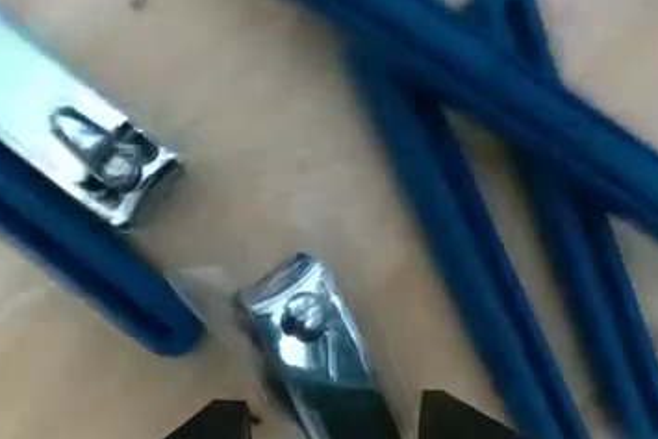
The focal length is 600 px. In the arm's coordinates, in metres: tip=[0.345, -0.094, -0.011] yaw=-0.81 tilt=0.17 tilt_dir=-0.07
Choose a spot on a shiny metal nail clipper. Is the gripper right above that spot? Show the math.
Shiny metal nail clipper: at (327, 384)
Going straight down, the gripper lands at: (327, 410)
Gap right in the image ≈ -0.002 m
Gap up in the image ≈ 0.009 m
Image right, in the arm's axes = (cos(yaw), sin(yaw)) = (cos(-0.81), sin(-0.81)) = (0.689, -0.724)
Image up, in the arm's axes = (-sin(yaw), cos(yaw)) = (0.724, 0.689)
Move = gap right * image right + gap up * image up = -0.002 * (0.689, -0.724) + 0.009 * (0.724, 0.689) = (0.005, 0.008) m
Goal = tip + move = (0.345, -0.094) + (0.005, 0.008) = (0.350, -0.086) m
Distance to move = sqrt(0.005^2 + 0.008^2) = 0.009 m
Lined up (within 0.02 m)? 0.009 < 0.02, so yes
